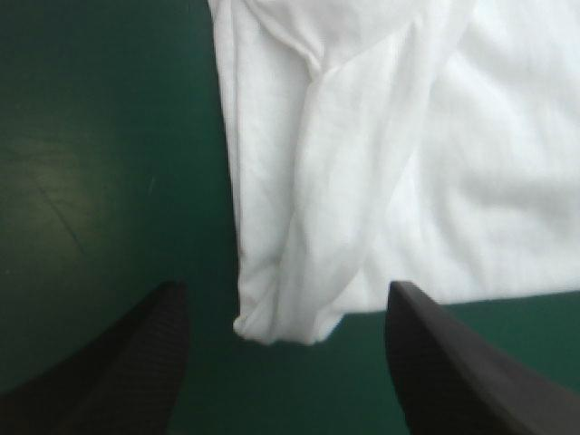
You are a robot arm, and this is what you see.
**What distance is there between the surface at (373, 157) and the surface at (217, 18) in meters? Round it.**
0.07

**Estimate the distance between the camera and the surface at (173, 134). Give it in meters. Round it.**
0.16

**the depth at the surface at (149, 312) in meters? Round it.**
0.10

